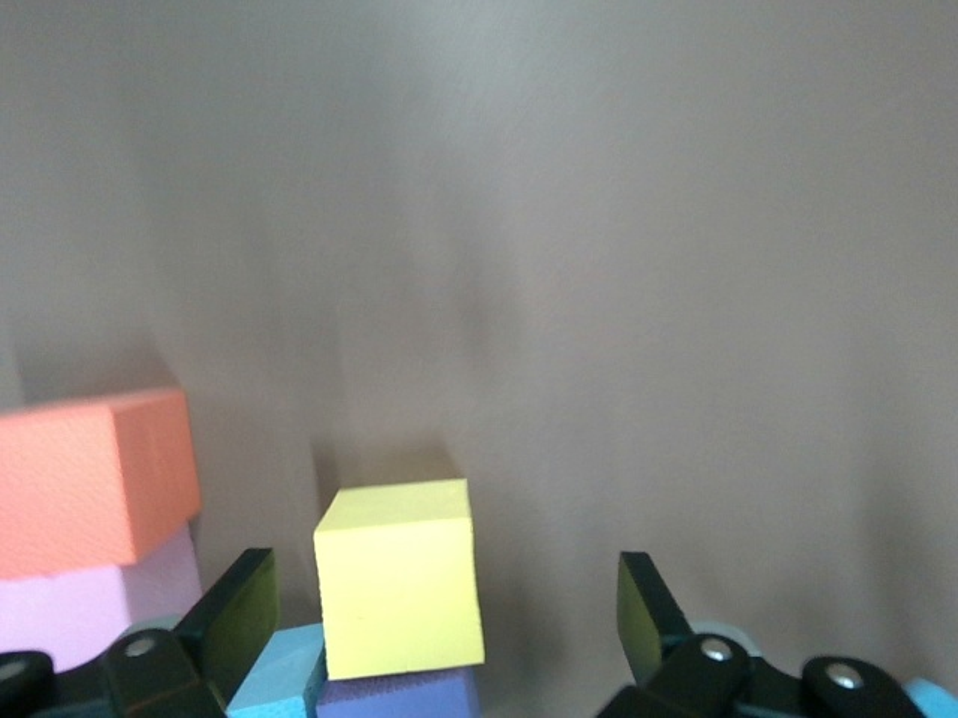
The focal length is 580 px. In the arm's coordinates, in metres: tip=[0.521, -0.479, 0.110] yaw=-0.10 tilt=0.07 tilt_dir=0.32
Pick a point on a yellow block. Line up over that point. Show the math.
Yellow block: pixel (397, 578)
Spot straight below the gripper: (446, 516)
Error right in the image ≈ -0.020 m
Error up in the image ≈ -0.022 m
Image right, in the arm's axes = (cos(yaw), sin(yaw)) = (cos(-0.10), sin(-0.10)) = (0.995, -0.100)
Image up, in the arm's axes = (-sin(yaw), cos(yaw)) = (0.100, 0.995)
Move = error right * image right + error up * image up = -0.020 * (0.995, -0.100) + (-0.022) * (0.100, 0.995) = (-0.022, -0.020) m
Goal = tip + move = (0.521, -0.479) + (-0.022, -0.020) = (0.499, -0.499) m
Length of the move = sqrt((-0.022)^2 + (-0.020)^2) = 0.030 m
Lined up already (within 0.02 m)? 0.030 >= 0.02, so no
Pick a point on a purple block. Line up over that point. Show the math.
Purple block: pixel (397, 694)
Spot straight below the gripper: (446, 516)
Error right in the image ≈ -0.021 m
Error up in the image ≈ -0.067 m
Image right, in the arm's axes = (cos(yaw), sin(yaw)) = (cos(-0.10), sin(-0.10)) = (0.995, -0.100)
Image up, in the arm's axes = (-sin(yaw), cos(yaw)) = (0.100, 0.995)
Move = error right * image right + error up * image up = -0.021 * (0.995, -0.100) + (-0.067) * (0.100, 0.995) = (-0.028, -0.065) m
Goal = tip + move = (0.521, -0.479) + (-0.028, -0.065) = (0.493, -0.544) m
Length of the move = sqrt((-0.028)^2 + (-0.065)^2) = 0.071 m
Lined up already (within 0.02 m)? 0.071 >= 0.02, so no
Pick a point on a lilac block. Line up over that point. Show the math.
Lilac block: pixel (83, 608)
Spot straight below the gripper: (446, 516)
Error right in the image ≈ -0.140 m
Error up in the image ≈ -0.031 m
Image right, in the arm's axes = (cos(yaw), sin(yaw)) = (cos(-0.10), sin(-0.10)) = (0.995, -0.100)
Image up, in the arm's axes = (-sin(yaw), cos(yaw)) = (0.100, 0.995)
Move = error right * image right + error up * image up = -0.140 * (0.995, -0.100) + (-0.031) * (0.100, 0.995) = (-0.142, -0.017) m
Goal = tip + move = (0.521, -0.479) + (-0.142, -0.017) = (0.379, -0.496) m
Length of the move = sqrt((-0.142)^2 + (-0.017)^2) = 0.143 m
Lined up already (within 0.02 m)? 0.143 >= 0.02, so no
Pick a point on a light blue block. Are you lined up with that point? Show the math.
Light blue block: pixel (279, 673)
Spot straight below the gripper: (446, 516)
Error right in the image ≈ -0.071 m
Error up in the image ≈ -0.066 m
Image right, in the arm's axes = (cos(yaw), sin(yaw)) = (cos(-0.10), sin(-0.10)) = (0.995, -0.100)
Image up, in the arm's axes = (-sin(yaw), cos(yaw)) = (0.100, 0.995)
Move = error right * image right + error up * image up = -0.071 * (0.995, -0.100) + (-0.066) * (0.100, 0.995) = (-0.077, -0.059) m
Goal = tip + move = (0.521, -0.479) + (-0.077, -0.059) = (0.444, -0.538) m
Length of the move = sqrt((-0.077)^2 + (-0.059)^2) = 0.097 m
Lined up (within 0.02 m)? 0.097 >= 0.02, so no
